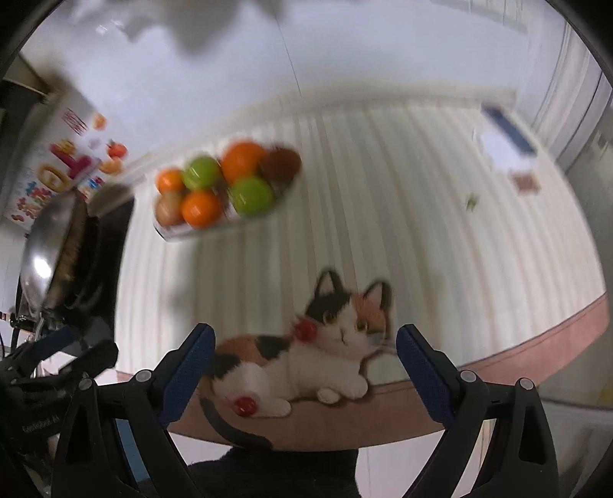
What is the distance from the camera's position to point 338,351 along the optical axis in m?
0.263

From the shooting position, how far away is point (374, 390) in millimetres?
237

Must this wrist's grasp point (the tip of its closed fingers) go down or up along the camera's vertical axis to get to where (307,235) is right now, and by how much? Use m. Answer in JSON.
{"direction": "up", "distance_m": 0.070}

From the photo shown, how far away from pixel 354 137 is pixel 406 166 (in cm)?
10.8

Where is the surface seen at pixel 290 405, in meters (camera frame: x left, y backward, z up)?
(0.017, -0.250, -0.176)

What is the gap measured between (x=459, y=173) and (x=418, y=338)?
343 mm

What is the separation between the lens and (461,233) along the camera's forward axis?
27.5cm

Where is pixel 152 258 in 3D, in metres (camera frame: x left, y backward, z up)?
(0.284, -0.378, 0.004)

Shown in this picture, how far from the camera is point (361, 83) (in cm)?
35.6

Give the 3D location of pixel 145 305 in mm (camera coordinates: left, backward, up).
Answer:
(284, -347, -80)

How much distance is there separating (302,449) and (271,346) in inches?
5.67

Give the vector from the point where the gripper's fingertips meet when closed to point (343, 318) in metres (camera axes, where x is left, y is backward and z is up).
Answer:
(-0.046, -0.146, -0.033)

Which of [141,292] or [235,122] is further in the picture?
[235,122]

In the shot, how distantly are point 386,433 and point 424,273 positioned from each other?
0.670 ft

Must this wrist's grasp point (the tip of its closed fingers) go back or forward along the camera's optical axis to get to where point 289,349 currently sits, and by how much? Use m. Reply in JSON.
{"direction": "forward", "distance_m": 0.146}

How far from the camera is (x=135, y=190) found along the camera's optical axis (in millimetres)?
477

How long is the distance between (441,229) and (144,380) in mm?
341

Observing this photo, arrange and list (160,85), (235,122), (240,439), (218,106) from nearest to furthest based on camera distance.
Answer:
1. (240,439)
2. (160,85)
3. (218,106)
4. (235,122)

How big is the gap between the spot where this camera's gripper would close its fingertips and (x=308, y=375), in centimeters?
16.5

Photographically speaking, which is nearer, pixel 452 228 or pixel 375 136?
pixel 452 228

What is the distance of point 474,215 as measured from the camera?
27.8 cm

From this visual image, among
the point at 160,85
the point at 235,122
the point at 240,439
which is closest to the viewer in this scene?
the point at 240,439

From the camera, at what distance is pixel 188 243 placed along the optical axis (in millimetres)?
367

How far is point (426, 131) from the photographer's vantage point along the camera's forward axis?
346 millimetres

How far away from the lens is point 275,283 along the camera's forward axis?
0.310 metres

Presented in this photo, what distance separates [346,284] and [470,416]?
24.4 centimetres

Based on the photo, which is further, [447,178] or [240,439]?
[447,178]
